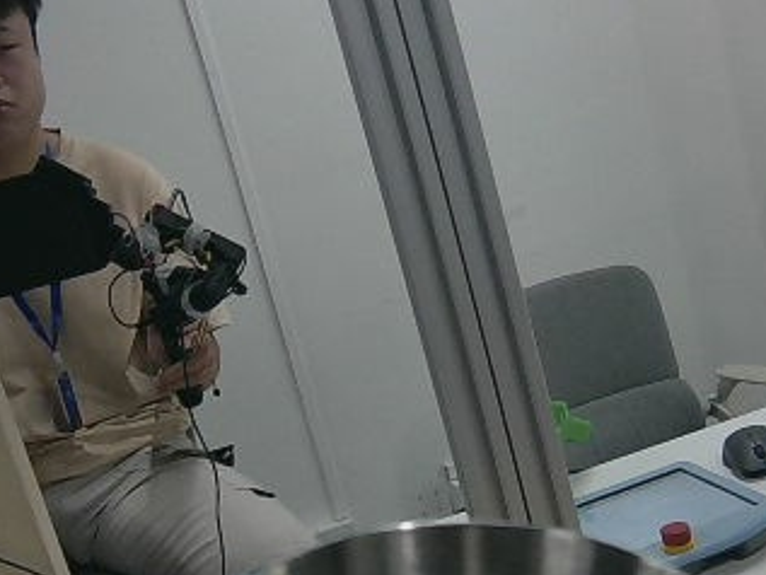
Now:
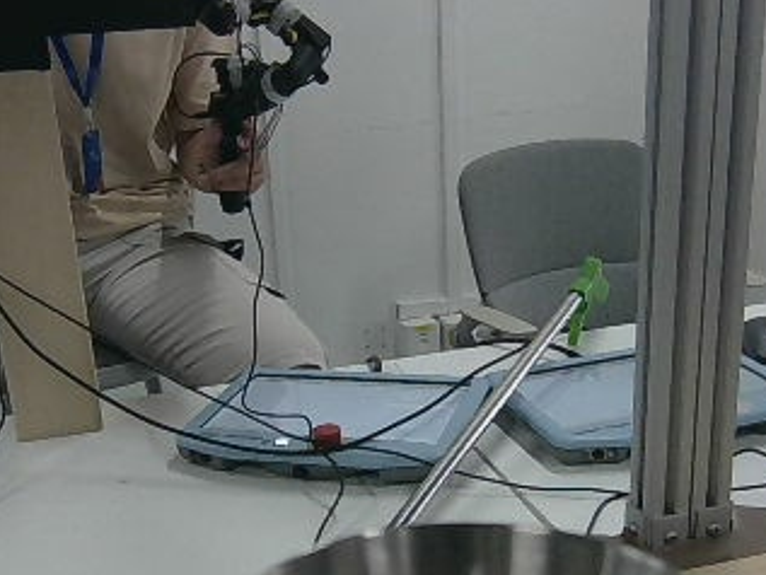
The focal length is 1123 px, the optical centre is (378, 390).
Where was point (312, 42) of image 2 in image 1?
[225, 257]
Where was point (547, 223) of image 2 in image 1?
[557, 361]
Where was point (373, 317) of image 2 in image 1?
[424, 483]
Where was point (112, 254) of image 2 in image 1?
[108, 485]
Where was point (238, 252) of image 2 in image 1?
[229, 458]
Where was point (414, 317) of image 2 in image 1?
hidden
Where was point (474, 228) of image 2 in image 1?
hidden
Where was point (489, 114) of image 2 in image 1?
hidden
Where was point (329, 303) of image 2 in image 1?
[376, 476]
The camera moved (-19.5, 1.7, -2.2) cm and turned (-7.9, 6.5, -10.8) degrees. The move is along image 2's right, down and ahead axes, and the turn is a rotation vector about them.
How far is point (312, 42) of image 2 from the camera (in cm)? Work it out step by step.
In image 1: (225, 257)
Lens distortion: small
With the camera's turn undone = (225, 257) rotated by (7.9, -6.5, 10.8) degrees = (131, 52)
Shift in x = 131 - 312 = -181 px
Pixels from centre = 131 - 378 = -247 px
Depth = (focal length × move right - pixels from centre × move ahead) / shift = (1123 × (-19.5) - (-247) × (-2.2)) / (-181) = (-21898.5 - 543.4) / (-181) = -22441.9 / (-181) = 124.0 cm
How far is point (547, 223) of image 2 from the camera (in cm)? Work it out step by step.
In image 1: (557, 361)
Lens distortion: small
With the camera's turn undone = (557, 361) rotated by (7.9, -6.5, 10.8) degrees = (447, 229)
Shift in x = 447 - 547 = -100 px
Pixels from centre = 447 - 378 = 69 px
Depth = (focal length × move right - pixels from centre × move ahead) / shift = (1123 × (-19.5) - 69 × (-2.2)) / (-100) = (-21898.5 - (-151.8)) / (-100) = -21746.7 / (-100) = 217.5 cm
